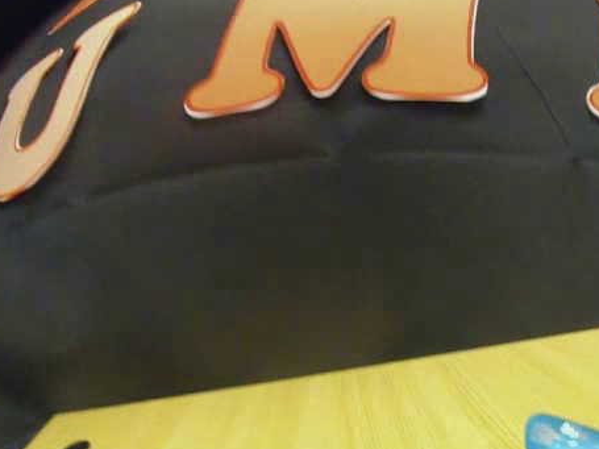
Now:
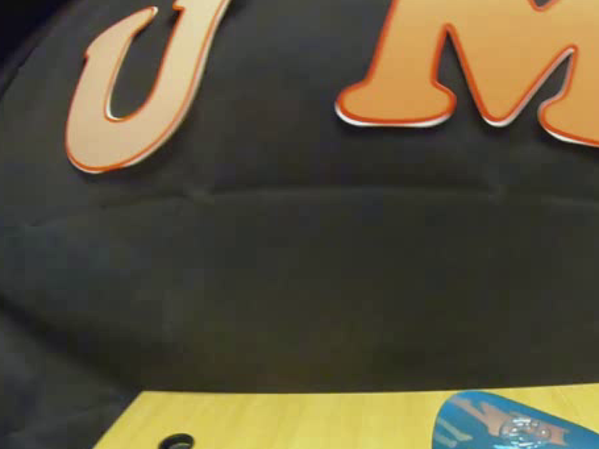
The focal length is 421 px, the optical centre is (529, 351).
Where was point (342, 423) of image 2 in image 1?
[220, 411]
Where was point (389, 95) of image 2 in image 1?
[227, 87]
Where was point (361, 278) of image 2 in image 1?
[218, 259]
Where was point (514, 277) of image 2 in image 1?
[362, 238]
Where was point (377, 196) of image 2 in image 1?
[223, 178]
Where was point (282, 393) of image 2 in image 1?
[170, 393]
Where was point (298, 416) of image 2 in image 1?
[182, 411]
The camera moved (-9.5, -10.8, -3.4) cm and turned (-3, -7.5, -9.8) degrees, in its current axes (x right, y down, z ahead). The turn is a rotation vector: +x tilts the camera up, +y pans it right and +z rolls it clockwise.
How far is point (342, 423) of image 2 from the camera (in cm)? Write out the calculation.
In image 1: (220, 411)
Lens distortion: too large to triangulate
Estimated depth ≈ 51.2 cm
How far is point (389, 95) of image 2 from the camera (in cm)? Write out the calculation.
In image 1: (227, 87)
Lens distortion: too large to triangulate
Estimated depth ≈ 34.8 cm
